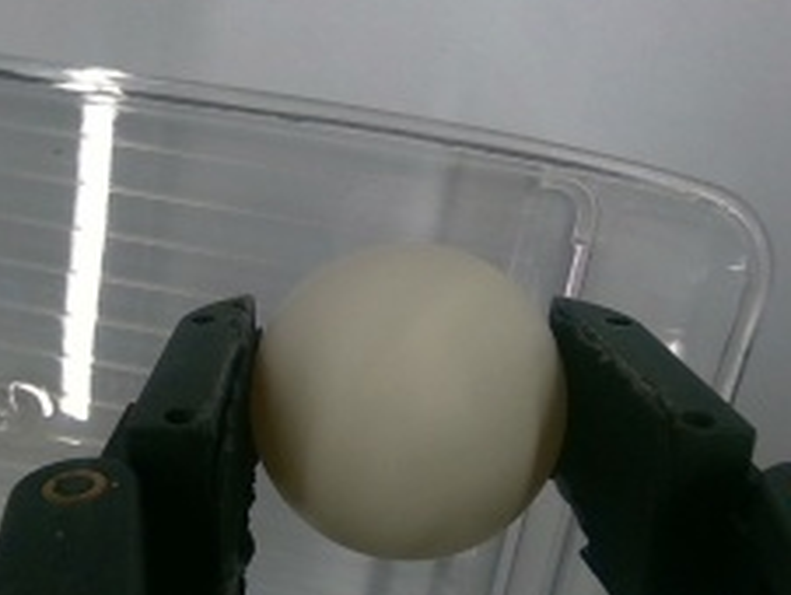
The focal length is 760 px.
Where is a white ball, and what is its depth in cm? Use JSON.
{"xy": [404, 365], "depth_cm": 8.0}
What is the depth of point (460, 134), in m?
0.162
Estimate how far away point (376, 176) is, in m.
0.165
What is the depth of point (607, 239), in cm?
16.5
